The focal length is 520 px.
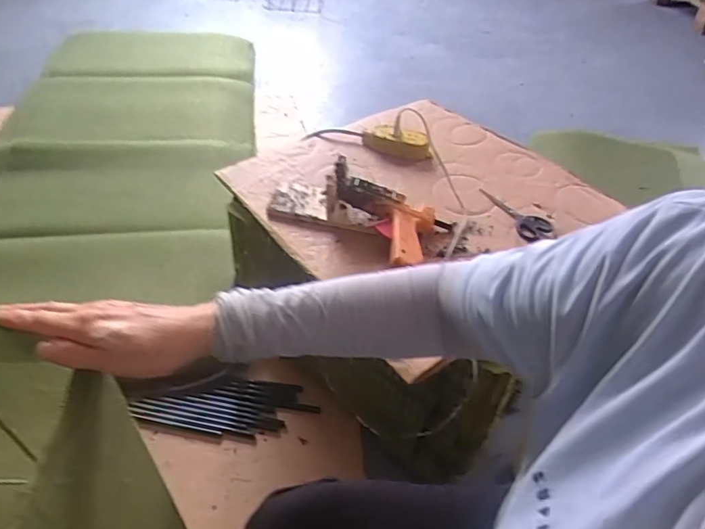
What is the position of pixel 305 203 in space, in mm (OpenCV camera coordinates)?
(-80, -105, 889)

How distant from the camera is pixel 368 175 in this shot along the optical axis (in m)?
0.985

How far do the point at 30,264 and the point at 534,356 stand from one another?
3.575ft

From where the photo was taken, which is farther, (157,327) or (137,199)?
(137,199)

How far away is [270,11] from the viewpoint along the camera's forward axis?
2434 millimetres

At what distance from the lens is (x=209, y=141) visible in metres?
1.510

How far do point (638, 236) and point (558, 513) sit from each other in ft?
0.550

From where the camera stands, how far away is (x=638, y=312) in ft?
0.888

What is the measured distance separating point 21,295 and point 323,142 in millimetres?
684

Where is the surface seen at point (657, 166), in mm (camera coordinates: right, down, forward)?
(973, -312, 1629)

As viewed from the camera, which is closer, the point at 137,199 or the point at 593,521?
the point at 593,521

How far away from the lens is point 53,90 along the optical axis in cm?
163.9

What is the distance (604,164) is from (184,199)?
127.6cm

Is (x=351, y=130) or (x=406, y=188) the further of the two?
(x=351, y=130)

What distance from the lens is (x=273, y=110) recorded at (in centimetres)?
182.4

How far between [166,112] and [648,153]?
1.510 m

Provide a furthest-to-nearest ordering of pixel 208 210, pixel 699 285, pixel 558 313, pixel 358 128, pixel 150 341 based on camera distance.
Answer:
1. pixel 208 210
2. pixel 358 128
3. pixel 150 341
4. pixel 558 313
5. pixel 699 285

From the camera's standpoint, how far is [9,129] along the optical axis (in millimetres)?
1605

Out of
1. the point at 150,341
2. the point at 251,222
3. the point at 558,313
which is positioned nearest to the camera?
the point at 558,313

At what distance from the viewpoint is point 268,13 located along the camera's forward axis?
2.437 metres

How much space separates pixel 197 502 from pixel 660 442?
798 millimetres

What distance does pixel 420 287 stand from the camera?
0.441 m

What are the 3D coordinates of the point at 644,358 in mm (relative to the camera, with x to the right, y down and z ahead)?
(152, 49, 265)
